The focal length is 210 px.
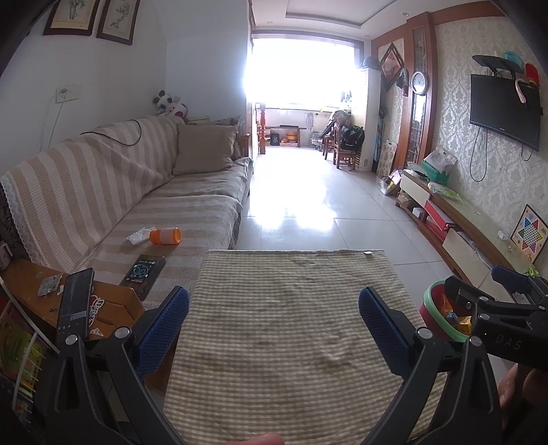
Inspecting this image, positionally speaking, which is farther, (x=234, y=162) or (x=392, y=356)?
(x=234, y=162)

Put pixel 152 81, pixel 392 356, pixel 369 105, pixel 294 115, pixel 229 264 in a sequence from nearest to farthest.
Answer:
pixel 392 356
pixel 229 264
pixel 152 81
pixel 369 105
pixel 294 115

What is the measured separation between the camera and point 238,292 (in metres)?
0.471

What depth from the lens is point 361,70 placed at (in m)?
2.346

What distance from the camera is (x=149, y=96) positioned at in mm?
1330

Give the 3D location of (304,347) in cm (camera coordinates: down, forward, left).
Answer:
(22.3, 35.5, -5.8)

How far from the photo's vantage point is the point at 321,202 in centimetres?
196.8

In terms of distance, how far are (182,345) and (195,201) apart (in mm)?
817

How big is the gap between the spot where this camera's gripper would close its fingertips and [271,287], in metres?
0.373

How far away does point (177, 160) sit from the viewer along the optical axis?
1.424 metres

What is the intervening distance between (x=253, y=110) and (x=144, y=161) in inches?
72.05

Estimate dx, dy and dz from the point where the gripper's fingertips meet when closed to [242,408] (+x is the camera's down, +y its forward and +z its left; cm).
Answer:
(25.3, 11.6, 5.1)

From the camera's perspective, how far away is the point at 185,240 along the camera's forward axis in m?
0.734

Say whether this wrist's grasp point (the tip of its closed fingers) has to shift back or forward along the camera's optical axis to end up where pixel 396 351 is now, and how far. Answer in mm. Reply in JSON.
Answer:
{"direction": "back", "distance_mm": 64}

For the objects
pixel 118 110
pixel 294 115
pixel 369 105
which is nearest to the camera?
pixel 118 110

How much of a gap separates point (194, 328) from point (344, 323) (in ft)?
1.028

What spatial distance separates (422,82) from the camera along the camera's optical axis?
142.2cm

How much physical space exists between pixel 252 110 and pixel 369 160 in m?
1.923

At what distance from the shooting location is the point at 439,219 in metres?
1.241

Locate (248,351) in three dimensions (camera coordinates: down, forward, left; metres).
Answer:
(0.225, 0.346, 0.048)

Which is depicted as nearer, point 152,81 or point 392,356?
point 392,356

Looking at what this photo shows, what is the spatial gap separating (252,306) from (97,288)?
0.321m

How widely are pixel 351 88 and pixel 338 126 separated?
0.847 meters

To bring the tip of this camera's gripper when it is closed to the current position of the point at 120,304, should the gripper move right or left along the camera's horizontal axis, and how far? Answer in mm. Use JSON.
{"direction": "left", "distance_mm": 234}

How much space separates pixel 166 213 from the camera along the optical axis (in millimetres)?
920

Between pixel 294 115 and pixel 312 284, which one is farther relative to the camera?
pixel 294 115

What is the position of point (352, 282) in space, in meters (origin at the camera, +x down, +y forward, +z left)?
(0.133, 0.501, -0.199)
